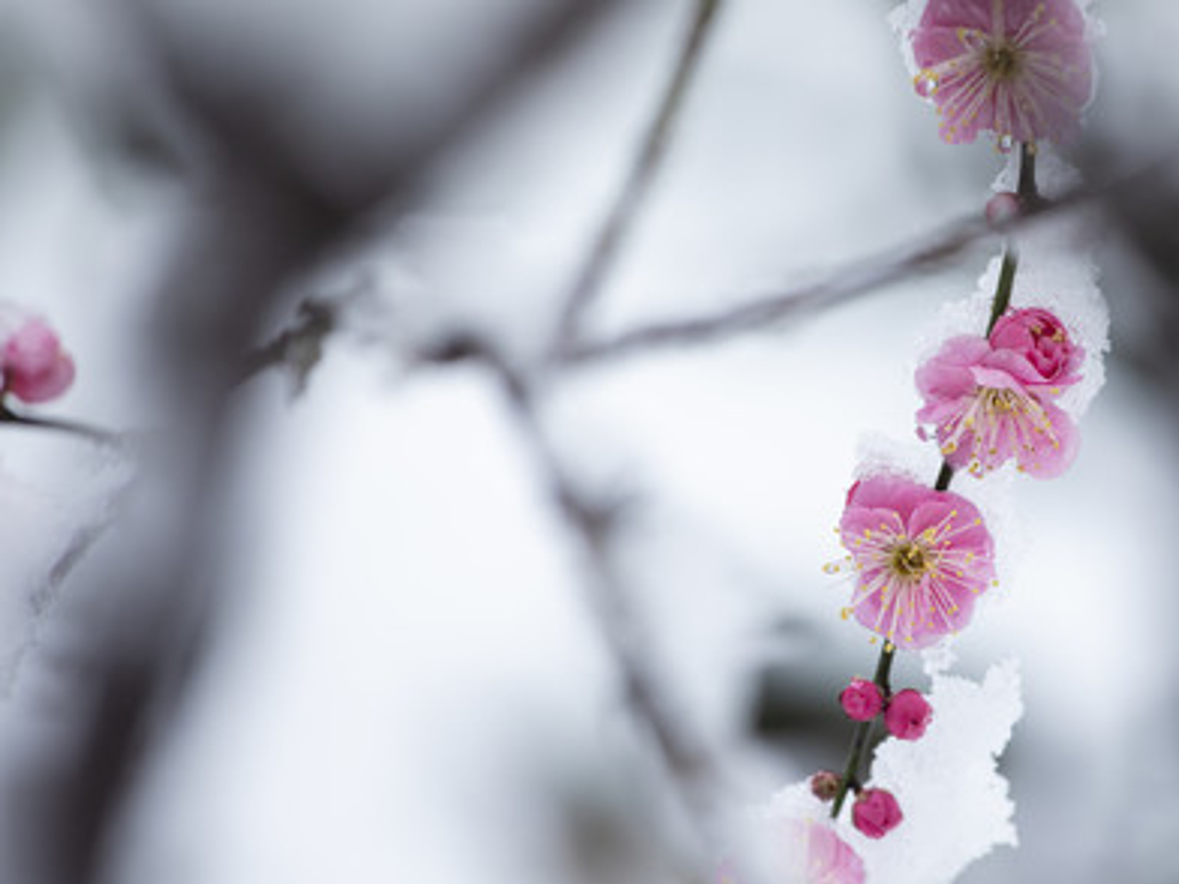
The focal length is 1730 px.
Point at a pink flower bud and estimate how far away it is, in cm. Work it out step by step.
Location: (1039, 344)
Endpoints: (1000, 317), (1078, 377)
Span in the image = √((1078 - 1000)² + (377 - 317)²) = 98 px
Physical span ≈ 1.4 cm
Depth = focal length × physical span / span in the image = 1730 × 1.4 / 98 = 24.7 cm
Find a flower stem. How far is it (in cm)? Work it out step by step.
Location: (945, 479)
Endpoints: (837, 816), (1036, 148)
Span in the image = √((1036 - 837)² + (816 - 148)²) = 697 px
Physical span ≈ 10.7 cm
Depth = focal length × physical span / span in the image = 1730 × 10.7 / 697 = 26.6 cm
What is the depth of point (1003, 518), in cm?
26.3
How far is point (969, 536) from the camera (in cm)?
26.4
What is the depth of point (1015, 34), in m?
0.250
